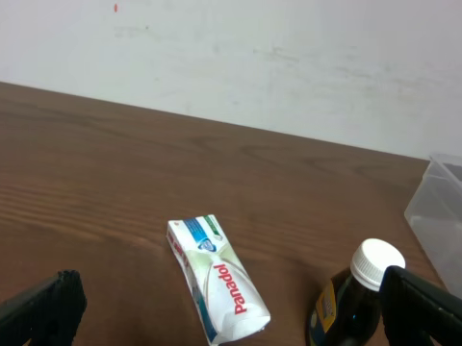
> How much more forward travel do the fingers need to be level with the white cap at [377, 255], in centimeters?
9.2 cm
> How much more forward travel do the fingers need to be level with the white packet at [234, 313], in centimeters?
9.9 cm
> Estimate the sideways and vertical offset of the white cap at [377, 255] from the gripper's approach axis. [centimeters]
right: 10.2 cm, down: 6.8 cm
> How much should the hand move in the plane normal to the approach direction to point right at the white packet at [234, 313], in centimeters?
right: 0.7 cm, down: 13.3 cm
